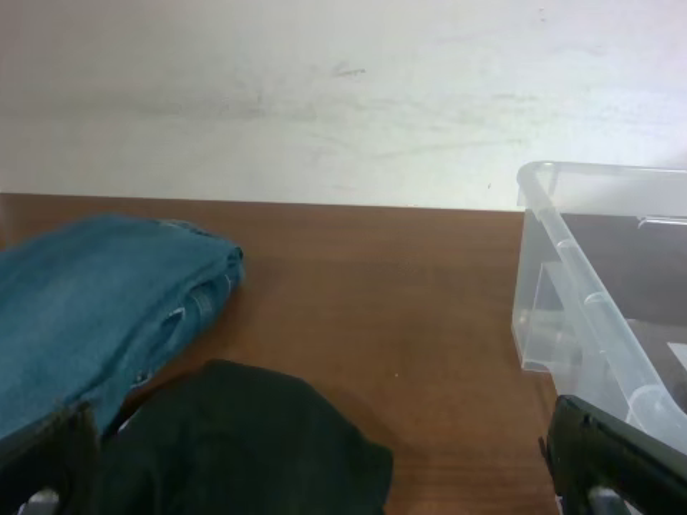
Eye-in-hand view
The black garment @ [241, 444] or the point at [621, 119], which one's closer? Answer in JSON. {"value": "black garment @ [241, 444]"}
